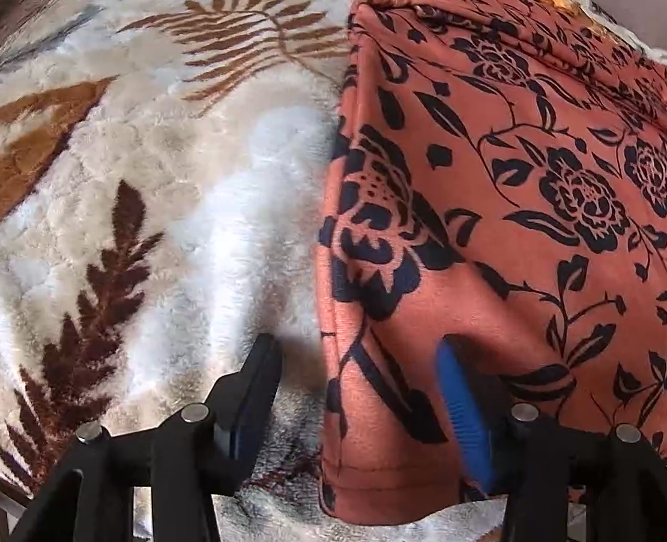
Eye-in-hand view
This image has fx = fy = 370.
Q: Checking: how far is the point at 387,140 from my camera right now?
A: around 5.2in
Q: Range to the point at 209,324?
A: around 4.9in
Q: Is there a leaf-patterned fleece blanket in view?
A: yes
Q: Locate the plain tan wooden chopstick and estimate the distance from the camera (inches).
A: I can't find the plain tan wooden chopstick in this picture.
